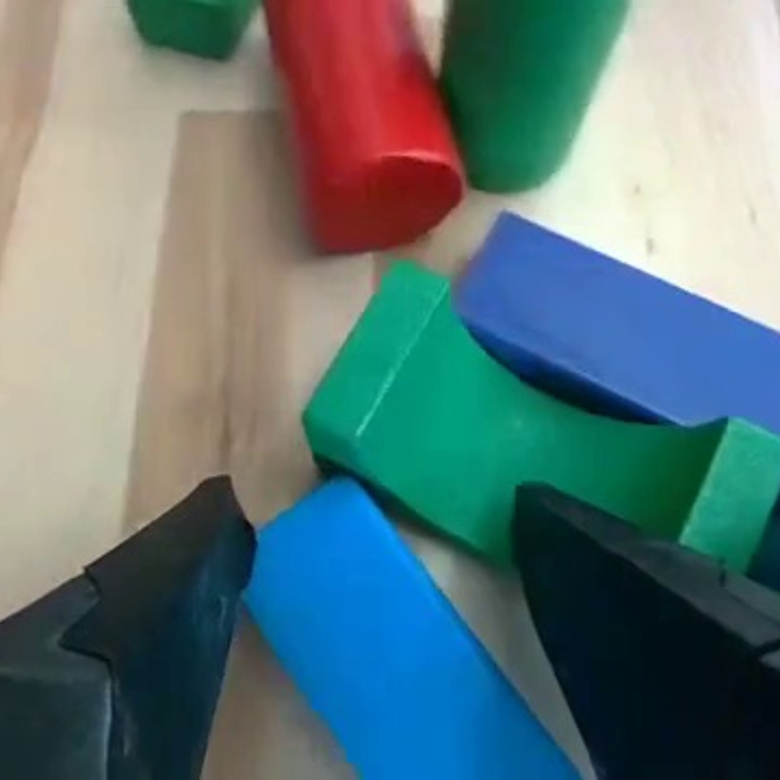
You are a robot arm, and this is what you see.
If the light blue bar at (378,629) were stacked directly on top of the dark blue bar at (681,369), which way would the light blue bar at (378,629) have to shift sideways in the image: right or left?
right
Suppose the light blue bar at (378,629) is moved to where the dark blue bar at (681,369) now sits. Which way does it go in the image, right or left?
right
